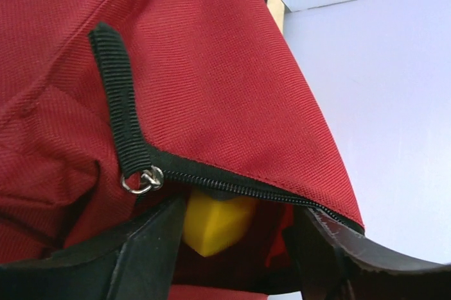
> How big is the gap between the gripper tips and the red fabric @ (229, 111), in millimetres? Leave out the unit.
50
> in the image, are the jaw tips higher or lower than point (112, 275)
higher
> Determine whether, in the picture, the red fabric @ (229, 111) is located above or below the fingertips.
above
